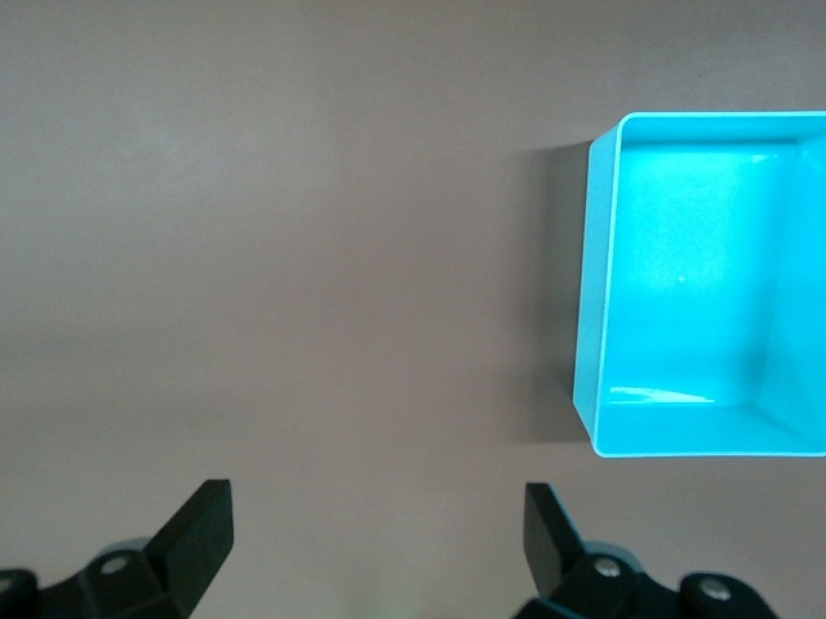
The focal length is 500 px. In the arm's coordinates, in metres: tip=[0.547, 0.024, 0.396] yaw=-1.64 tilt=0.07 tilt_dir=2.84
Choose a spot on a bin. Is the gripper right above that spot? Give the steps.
Bin: pixel (586, 323)
Where the gripper would land: (407, 307)
Gap right in the image ~ 0.171 m
Gap up in the image ~ -0.012 m
Image right, in the arm's axes = (cos(yaw), sin(yaw)) = (cos(-1.64), sin(-1.64)) = (-0.069, -0.998)
Image up, in the arm's axes = (-sin(yaw), cos(yaw)) = (0.998, -0.069)
Move = gap right * image right + gap up * image up = 0.171 * (-0.069, -0.998) + (-0.012) * (0.998, -0.069) = (-0.024, -0.170) m
New position = tip + move = (0.547, 0.024) + (-0.024, -0.170) = (0.523, -0.146) m
Length of the move = sqrt((-0.024)**2 + (-0.170)**2) = 0.172 m
Lined up (within 0.02 m)? 0.172 >= 0.02, so no
